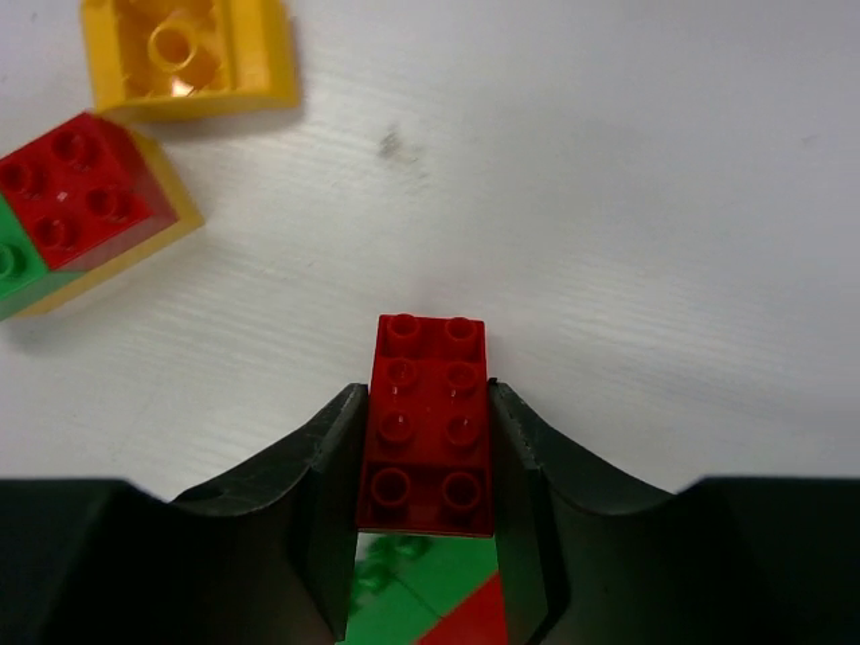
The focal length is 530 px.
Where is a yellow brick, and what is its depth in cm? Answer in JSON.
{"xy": [168, 59], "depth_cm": 15.2}
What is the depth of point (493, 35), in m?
0.173
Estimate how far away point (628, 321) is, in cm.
18.5
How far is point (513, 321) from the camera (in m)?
0.184
